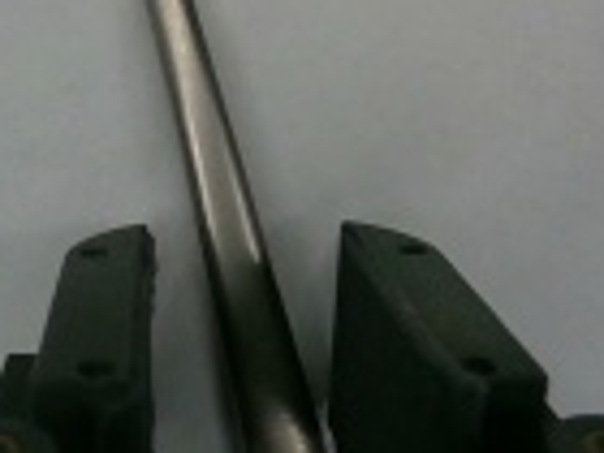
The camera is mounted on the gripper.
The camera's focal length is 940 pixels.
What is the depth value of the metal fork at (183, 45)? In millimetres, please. 106
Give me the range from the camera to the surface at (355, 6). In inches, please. 4.4
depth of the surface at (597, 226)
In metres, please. 0.118
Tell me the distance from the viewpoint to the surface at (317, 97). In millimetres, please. 110
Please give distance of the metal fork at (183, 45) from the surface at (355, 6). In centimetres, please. 2.1
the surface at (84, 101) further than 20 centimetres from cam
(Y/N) N
